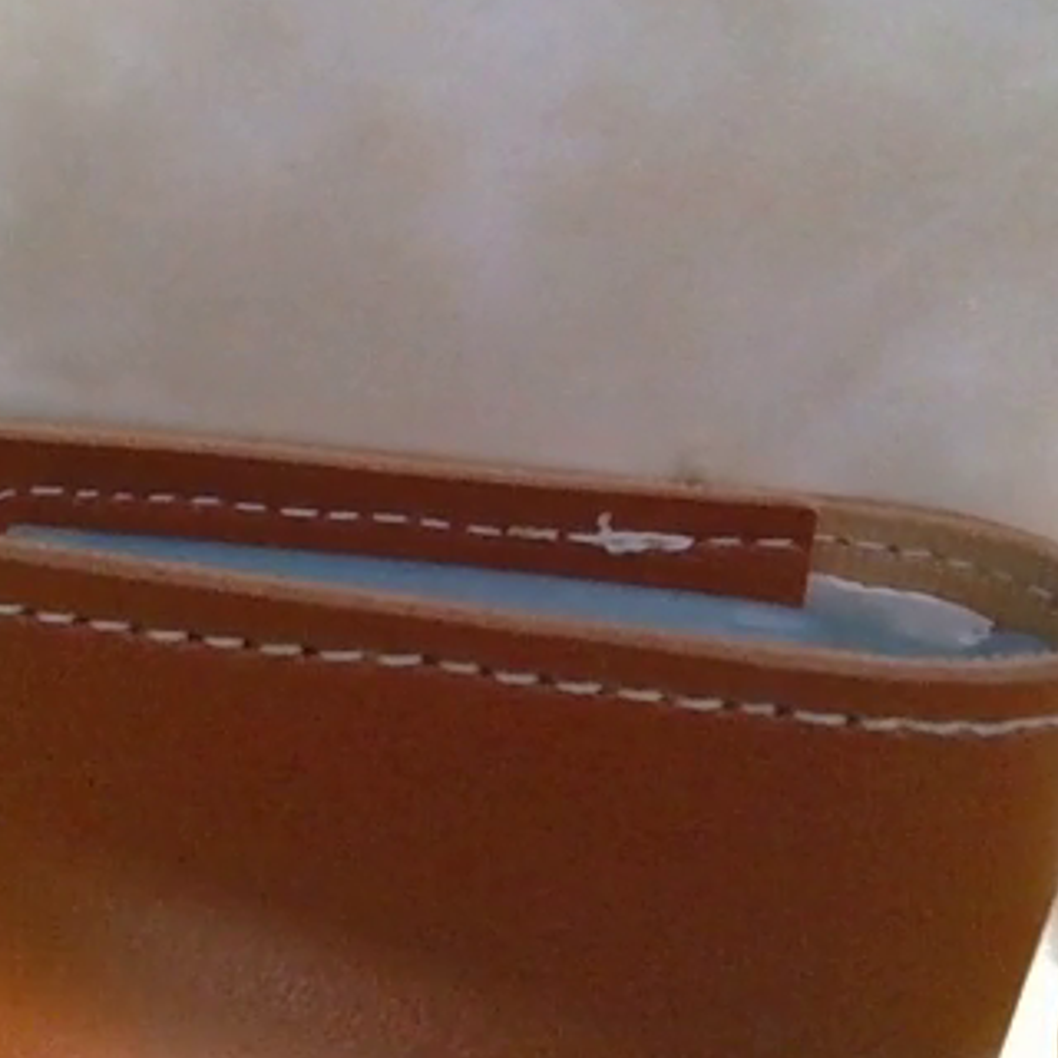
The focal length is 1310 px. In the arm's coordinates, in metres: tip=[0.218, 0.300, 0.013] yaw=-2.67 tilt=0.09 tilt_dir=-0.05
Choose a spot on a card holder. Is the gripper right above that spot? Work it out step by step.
Card holder: pixel (338, 920)
Spot straight below the gripper: (492, 988)
Error right in the picture ≈ -0.008 m
Error up in the picture ≈ 0.018 m
Picture right, in the arm's axes = (cos(yaw), sin(yaw)) = (cos(-2.67), sin(-2.67)) = (-0.891, -0.454)
Picture up, in the arm's axes = (-sin(yaw), cos(yaw)) = (0.454, -0.891)
Move = error right × picture right + error up × picture up = -0.008 × (-0.891, -0.454) + 0.018 × (0.454, -0.891) = (0.015, -0.012) m
Target = tip + move = (0.218, 0.300) + (0.015, -0.012) = (0.233, 0.288) m
Length of the move = √(0.015² + (-0.012)²) = 0.019 m
Lined up (within 0.02 m)? 0.019 < 0.02, so yes
